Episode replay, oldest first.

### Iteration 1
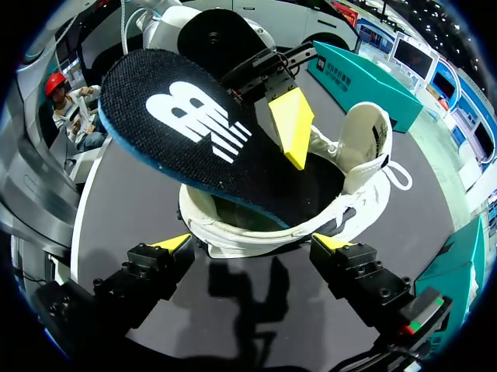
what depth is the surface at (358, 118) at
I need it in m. 0.106 metres

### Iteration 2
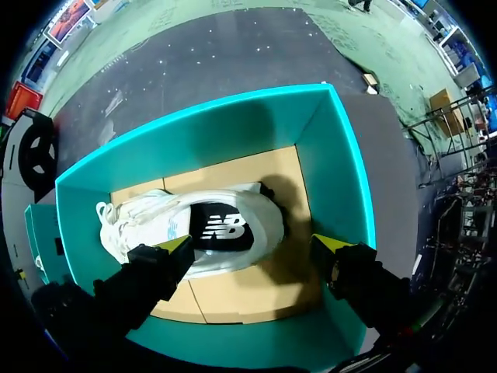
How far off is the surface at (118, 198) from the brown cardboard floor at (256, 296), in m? 0.301 metres
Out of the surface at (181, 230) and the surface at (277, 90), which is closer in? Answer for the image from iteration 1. the surface at (277, 90)
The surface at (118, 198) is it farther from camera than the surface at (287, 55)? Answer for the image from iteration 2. no

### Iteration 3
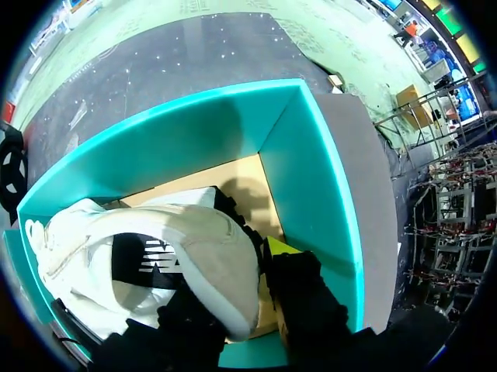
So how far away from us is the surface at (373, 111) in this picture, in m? 1.266 metres
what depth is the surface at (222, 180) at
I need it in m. 0.204 metres
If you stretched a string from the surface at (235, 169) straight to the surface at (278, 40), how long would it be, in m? 1.779 metres
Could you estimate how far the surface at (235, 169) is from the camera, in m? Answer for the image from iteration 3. 0.208 metres
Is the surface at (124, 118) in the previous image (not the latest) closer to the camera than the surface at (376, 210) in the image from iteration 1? no
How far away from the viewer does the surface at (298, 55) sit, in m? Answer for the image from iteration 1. 0.108 metres
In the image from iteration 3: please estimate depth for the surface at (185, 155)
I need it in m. 0.137 metres
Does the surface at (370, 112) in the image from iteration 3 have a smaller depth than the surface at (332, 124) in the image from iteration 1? no
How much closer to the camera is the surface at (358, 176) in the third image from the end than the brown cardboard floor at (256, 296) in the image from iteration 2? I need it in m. 0.115 metres
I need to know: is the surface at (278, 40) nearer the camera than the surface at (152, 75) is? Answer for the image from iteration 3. no
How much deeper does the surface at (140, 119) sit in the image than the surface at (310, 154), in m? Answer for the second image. 0.911 metres
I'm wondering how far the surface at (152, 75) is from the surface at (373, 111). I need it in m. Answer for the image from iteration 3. 2.144 metres
